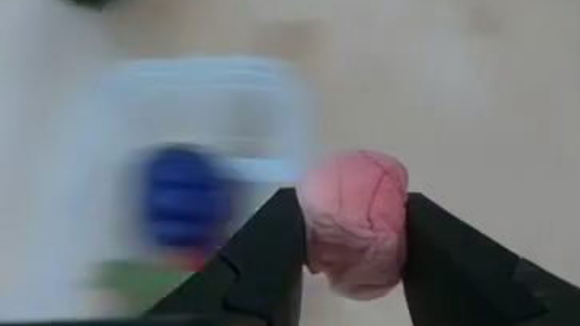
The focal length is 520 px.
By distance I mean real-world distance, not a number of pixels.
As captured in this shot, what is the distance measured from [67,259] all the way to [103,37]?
151mm

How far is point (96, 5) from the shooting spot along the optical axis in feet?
1.21

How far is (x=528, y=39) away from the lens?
0.758ft

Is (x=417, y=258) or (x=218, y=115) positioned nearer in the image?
(x=417, y=258)

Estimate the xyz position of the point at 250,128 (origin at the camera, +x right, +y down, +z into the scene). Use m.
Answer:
(-0.021, -0.019, 0.279)

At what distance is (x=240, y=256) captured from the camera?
0.08 metres

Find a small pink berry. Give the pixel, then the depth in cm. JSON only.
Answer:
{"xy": [355, 226], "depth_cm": 9.4}

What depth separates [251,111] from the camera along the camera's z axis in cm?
28.0

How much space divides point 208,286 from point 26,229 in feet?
0.98

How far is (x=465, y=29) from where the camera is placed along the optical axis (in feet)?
0.81

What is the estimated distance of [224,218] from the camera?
0.829 ft

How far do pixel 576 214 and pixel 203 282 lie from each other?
7.14 inches

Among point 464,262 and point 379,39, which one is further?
point 379,39

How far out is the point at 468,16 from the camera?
24.7cm

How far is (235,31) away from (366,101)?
100 millimetres

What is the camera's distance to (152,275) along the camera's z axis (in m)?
0.22

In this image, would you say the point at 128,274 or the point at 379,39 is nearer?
the point at 128,274

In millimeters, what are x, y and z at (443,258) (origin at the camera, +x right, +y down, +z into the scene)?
(24, 14, 79)
